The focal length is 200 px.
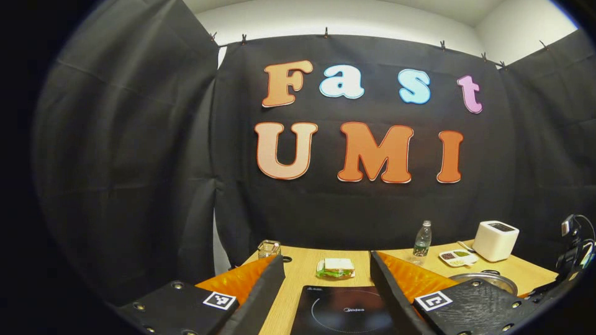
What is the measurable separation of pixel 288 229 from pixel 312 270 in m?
0.374

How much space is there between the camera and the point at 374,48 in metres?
0.896

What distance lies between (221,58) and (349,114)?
97.8 cm

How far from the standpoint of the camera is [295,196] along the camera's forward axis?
99.5 centimetres

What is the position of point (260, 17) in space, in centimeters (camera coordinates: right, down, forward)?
(-39.7, -146.2, 123.0)

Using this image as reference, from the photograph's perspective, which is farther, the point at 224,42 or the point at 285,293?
the point at 224,42

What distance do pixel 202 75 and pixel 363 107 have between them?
921 mm

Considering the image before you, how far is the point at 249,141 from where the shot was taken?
1041mm

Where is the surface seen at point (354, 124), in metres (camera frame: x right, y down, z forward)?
(0.271, -0.236, 0.907)

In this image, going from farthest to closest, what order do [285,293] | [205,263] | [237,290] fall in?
[205,263]
[285,293]
[237,290]

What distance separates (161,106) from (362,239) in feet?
3.932

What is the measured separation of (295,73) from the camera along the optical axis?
0.986m

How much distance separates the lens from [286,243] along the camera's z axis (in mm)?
1025

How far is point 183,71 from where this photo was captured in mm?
783

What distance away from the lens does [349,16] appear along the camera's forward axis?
104.9 centimetres

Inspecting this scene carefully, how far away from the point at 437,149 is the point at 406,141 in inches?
7.36

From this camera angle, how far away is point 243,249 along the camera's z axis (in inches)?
40.48

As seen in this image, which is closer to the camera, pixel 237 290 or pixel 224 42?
pixel 237 290

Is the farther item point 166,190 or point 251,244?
point 251,244

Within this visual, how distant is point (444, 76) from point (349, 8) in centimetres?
98.4

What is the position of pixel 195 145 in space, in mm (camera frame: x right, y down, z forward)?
(-509, -114, 887)

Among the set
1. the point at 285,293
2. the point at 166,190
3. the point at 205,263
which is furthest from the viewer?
the point at 205,263

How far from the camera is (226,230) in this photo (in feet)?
3.196
